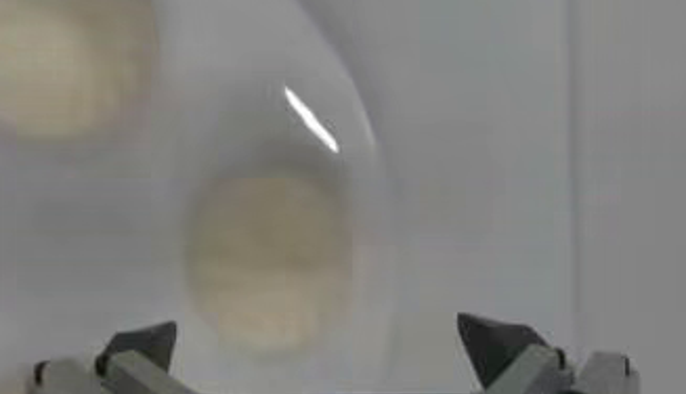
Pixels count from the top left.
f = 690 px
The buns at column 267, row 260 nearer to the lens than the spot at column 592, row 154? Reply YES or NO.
YES
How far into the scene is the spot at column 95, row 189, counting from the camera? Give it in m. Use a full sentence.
The range from the camera to the spot at column 95, row 189 is 0.299 m.
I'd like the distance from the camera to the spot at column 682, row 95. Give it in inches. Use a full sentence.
The camera is separated from the spot at column 682, row 95 by 16.4 in.
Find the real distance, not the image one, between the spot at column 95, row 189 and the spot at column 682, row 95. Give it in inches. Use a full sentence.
From the spot at column 95, row 189 to the spot at column 682, row 95 it is 13.2 in.
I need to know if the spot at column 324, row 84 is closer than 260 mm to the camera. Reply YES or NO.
NO
